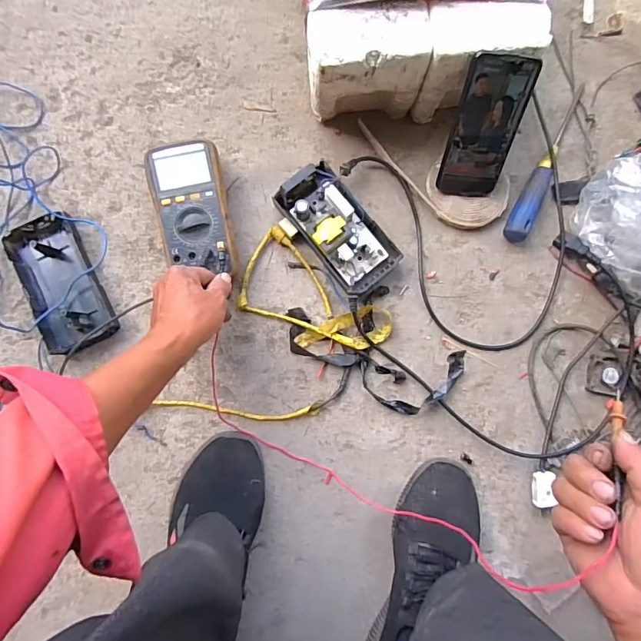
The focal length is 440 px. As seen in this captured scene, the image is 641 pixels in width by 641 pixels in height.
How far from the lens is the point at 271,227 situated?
58.6 cm

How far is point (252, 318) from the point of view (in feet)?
1.929

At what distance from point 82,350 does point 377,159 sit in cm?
46.0

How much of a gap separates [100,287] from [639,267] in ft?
2.299

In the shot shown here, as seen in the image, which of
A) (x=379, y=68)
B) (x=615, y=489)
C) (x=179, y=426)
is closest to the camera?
(x=615, y=489)

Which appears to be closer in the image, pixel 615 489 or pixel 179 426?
pixel 615 489

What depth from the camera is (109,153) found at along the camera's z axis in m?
0.596

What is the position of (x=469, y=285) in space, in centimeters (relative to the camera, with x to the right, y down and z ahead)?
(20.6, -4.9, 61.5)

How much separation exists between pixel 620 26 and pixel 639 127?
14.8cm

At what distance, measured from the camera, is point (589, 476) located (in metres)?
0.352

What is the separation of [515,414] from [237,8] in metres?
0.683

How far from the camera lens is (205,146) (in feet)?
1.816

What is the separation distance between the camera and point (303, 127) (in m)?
0.610

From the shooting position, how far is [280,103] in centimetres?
61.2

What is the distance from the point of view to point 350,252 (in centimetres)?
55.9

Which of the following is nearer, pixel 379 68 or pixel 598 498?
pixel 598 498

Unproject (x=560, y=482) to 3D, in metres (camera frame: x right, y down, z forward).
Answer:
(0.201, 0.136, 0.371)

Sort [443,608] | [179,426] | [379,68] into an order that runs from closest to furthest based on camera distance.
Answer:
[443,608], [379,68], [179,426]

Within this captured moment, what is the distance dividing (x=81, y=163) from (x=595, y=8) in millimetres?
754

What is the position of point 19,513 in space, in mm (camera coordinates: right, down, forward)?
(-184, 118, 271)

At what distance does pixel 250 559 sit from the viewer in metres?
0.564

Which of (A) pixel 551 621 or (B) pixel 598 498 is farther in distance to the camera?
(A) pixel 551 621

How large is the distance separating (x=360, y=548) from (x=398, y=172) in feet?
1.636
